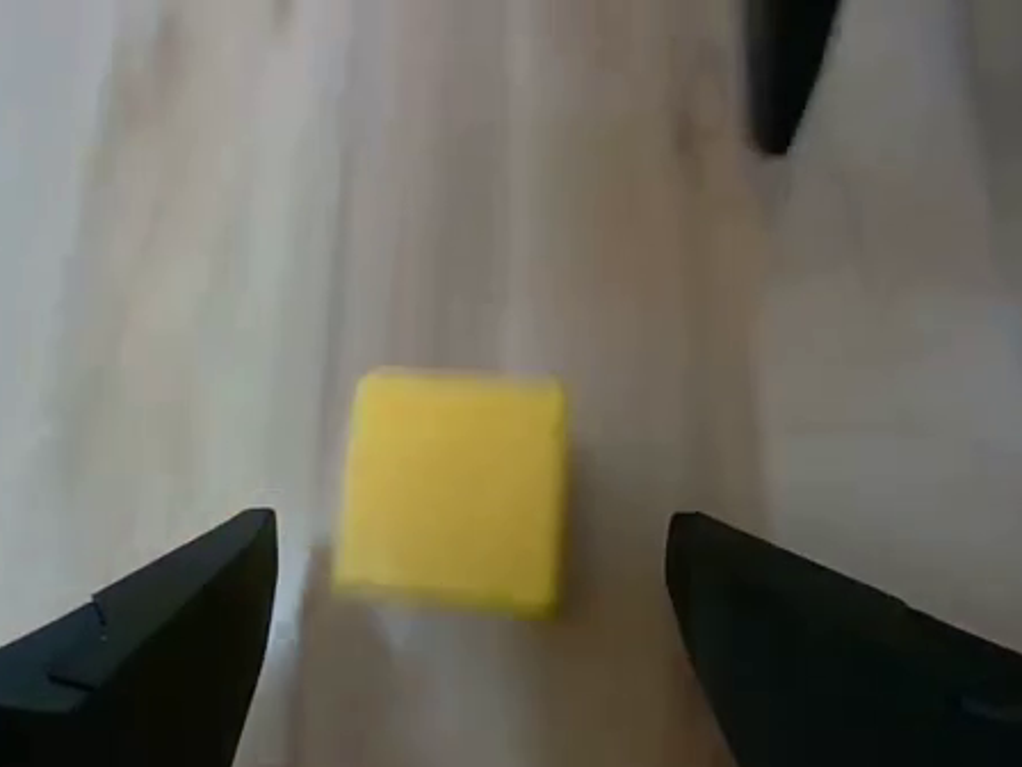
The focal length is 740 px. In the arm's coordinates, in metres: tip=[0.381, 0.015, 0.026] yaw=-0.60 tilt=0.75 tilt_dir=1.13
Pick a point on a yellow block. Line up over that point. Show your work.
Yellow block: pixel (455, 489)
Where the gripper would land: (478, 546)
Gap right in the picture ≈ -0.002 m
Gap up in the picture ≈ 0.005 m
Picture right, in the arm's axes = (cos(yaw), sin(yaw)) = (cos(-0.60), sin(-0.60)) = (0.825, -0.565)
Picture up, in the arm's axes = (-sin(yaw), cos(yaw)) = (0.565, 0.825)
Move = gap right * picture right + gap up * picture up = -0.002 * (0.825, -0.565) + 0.005 * (0.565, 0.825) = (0.001, 0.005) m
Goal = tip + move = (0.381, 0.015) + (0.001, 0.005) = (0.382, 0.020) m
Length of the move = sqrt(0.001^2 + 0.005^2) = 0.005 m
Lined up before the move (within 0.02 m)? 0.005 < 0.02, so yes
